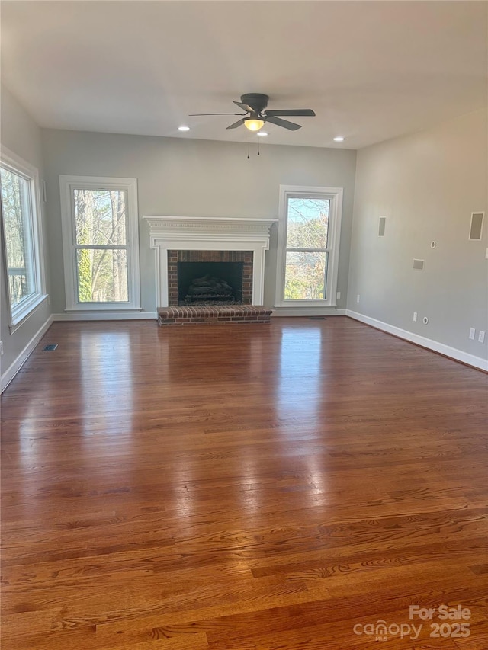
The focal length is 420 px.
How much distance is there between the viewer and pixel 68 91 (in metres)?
4.02

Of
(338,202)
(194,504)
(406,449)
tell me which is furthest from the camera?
(338,202)

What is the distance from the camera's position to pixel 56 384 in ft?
12.3

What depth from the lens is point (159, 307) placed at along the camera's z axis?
6.36 m

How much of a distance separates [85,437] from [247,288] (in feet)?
14.1

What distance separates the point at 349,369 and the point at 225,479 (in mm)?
2356

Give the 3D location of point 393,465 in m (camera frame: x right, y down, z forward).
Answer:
(0.91, 0.86, 2.58)

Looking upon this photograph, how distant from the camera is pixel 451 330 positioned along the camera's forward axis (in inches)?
191

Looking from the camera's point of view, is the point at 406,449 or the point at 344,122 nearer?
the point at 406,449

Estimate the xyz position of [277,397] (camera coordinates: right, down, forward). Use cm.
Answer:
(28, 61, 359)

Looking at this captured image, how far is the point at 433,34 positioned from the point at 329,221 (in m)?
4.17

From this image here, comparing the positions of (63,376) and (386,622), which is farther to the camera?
(63,376)

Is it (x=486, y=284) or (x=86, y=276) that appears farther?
(x=86, y=276)

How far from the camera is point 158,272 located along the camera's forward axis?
6352mm

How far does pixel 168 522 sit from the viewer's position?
204 centimetres

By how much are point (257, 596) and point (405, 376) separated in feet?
9.98

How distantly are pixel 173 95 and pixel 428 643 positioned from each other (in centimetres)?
440

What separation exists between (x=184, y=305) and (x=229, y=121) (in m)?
2.72

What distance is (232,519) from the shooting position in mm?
2070

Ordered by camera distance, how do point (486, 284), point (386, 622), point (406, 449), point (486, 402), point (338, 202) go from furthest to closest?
point (338, 202) > point (486, 284) > point (486, 402) > point (406, 449) > point (386, 622)

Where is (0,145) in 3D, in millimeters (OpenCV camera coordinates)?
(-2078, -1529, 3613)

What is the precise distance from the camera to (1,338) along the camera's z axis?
11.8 ft

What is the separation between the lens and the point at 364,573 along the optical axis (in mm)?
1762
